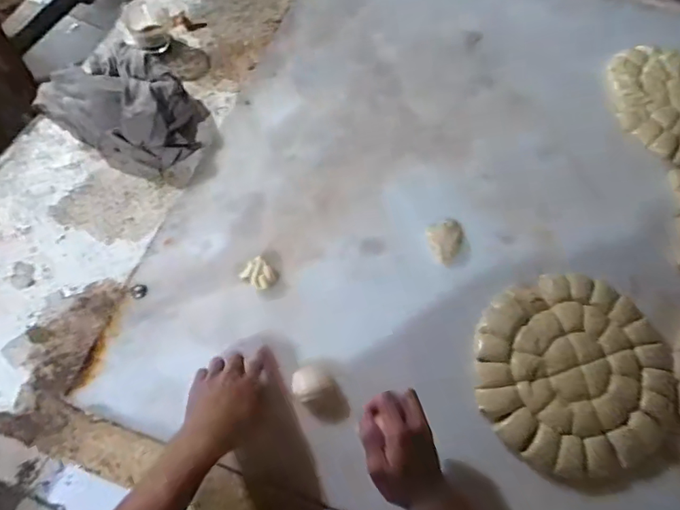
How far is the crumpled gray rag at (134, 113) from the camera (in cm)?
81.4
